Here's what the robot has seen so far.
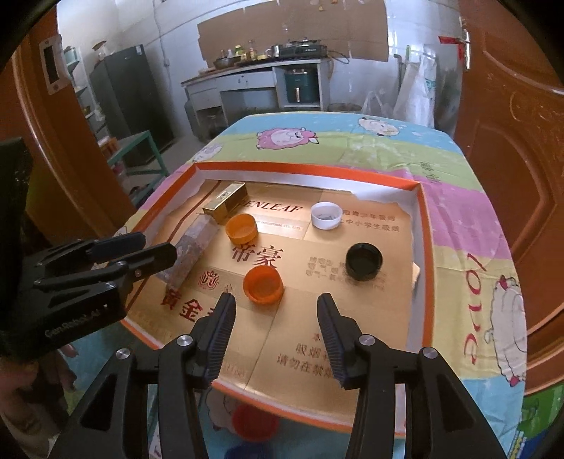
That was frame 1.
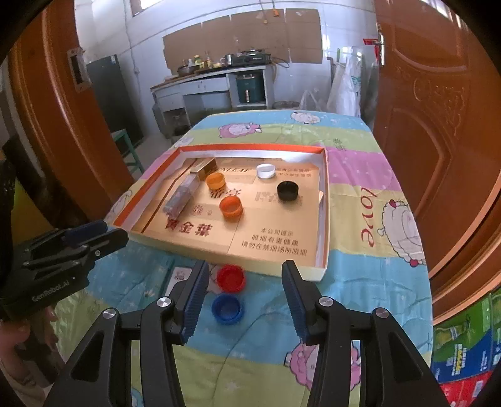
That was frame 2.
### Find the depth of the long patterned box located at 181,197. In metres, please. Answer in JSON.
{"value_m": 0.284}

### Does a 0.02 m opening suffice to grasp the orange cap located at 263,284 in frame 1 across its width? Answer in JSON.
{"value": false}

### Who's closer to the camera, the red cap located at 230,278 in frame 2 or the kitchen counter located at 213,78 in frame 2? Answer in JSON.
{"value": "red cap"}

